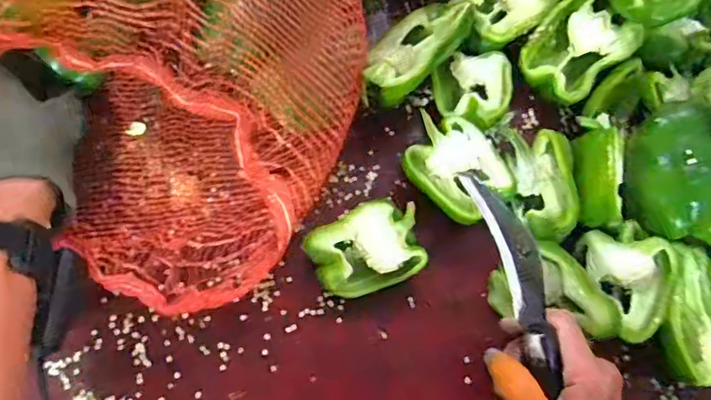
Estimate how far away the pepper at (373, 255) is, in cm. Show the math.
Endpoints: (308, 258), (415, 207)
Actual size: about 9.4 cm
Size in pixels = sqrt((415 - 308)^2 + (258 - 207)^2) = 119 px
Focal length: about 510 px
Depth = focal length * actual size / size in pixels = 510 * 9.4 / 119 = 40.3 cm
